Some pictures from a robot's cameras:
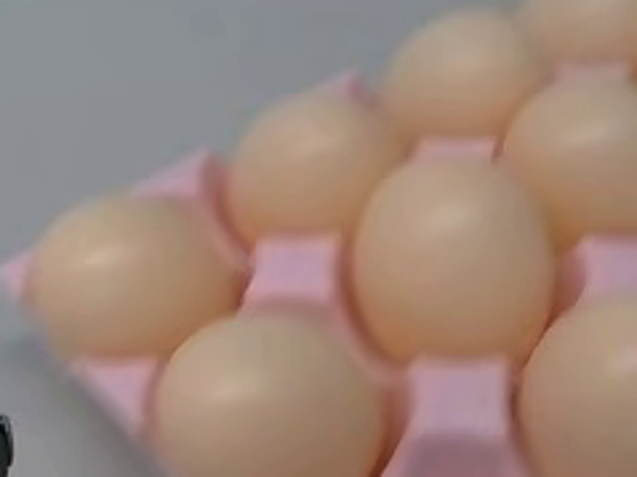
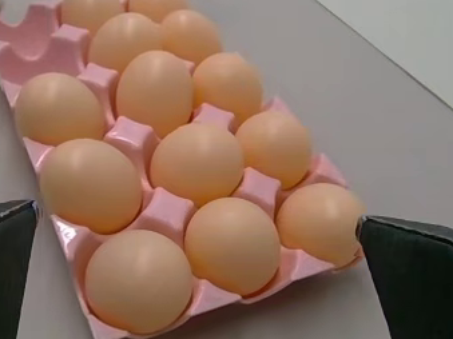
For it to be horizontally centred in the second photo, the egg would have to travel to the right.
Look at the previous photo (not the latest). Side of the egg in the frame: right.
